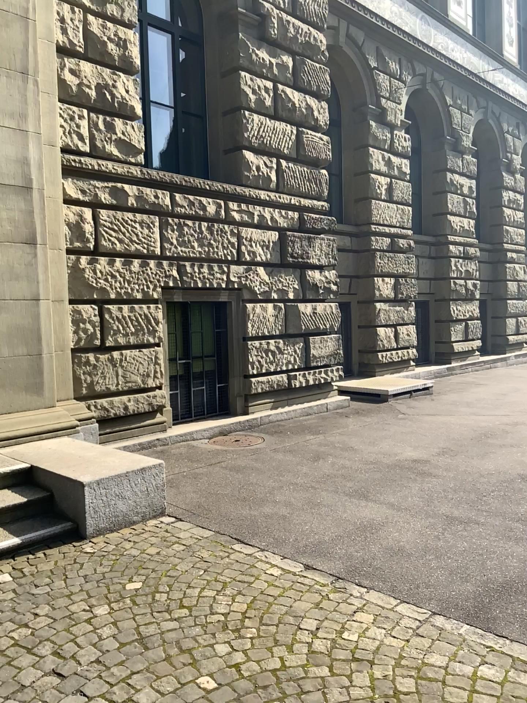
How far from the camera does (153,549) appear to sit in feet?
12.4

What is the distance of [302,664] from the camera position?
8.27 ft

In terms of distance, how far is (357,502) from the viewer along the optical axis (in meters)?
4.50

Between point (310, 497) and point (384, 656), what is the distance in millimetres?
2045

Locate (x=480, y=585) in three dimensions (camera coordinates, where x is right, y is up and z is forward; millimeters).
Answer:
(1202, -1329, 3234)

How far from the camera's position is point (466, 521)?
410 centimetres

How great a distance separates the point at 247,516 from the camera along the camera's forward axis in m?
4.27

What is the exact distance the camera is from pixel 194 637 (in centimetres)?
274

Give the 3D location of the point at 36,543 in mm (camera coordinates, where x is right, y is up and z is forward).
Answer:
(-1470, -1296, 3801)

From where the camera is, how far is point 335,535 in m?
3.91

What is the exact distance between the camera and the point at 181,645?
106 inches

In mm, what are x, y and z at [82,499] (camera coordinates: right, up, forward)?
(-1235, -1070, 4023)

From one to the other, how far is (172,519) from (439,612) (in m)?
2.12

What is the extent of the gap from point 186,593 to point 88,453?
183 cm

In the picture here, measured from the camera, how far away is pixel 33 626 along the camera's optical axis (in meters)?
2.88
